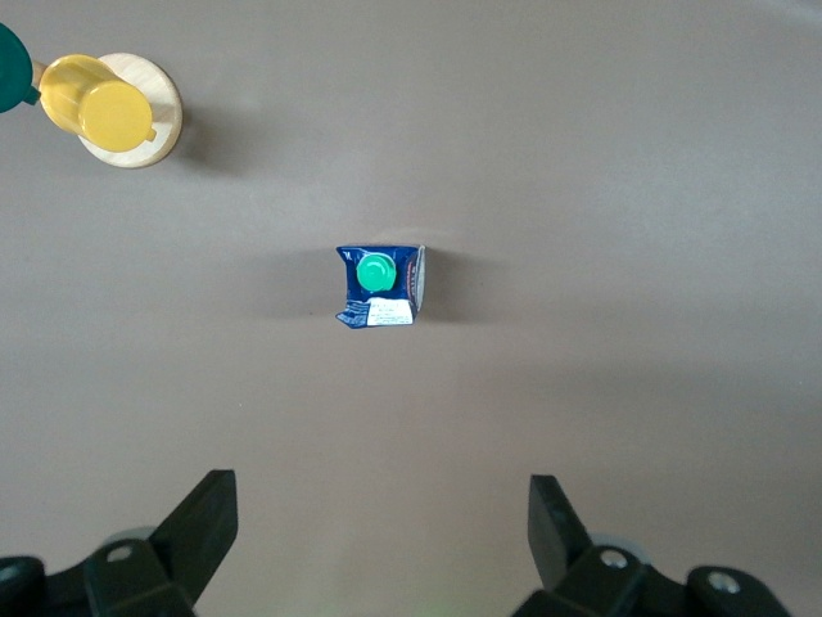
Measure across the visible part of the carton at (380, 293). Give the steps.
Actual size ≈ 7.0 cm
Opposite edges: (380, 244), (380, 325)
Size in pixels = 325 − 244 = 81 px
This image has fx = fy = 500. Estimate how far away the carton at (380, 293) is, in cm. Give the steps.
Depth = focal length × actual size ÷ size in pixels = 500 × 7.0 ÷ 81 = 43.2 cm
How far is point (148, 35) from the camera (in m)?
0.589
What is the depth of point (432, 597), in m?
0.687
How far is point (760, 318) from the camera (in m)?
0.615
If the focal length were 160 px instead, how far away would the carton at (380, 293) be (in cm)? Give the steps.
Depth = focal length × actual size ÷ size in pixels = 160 × 7.0 ÷ 81 = 13.8 cm
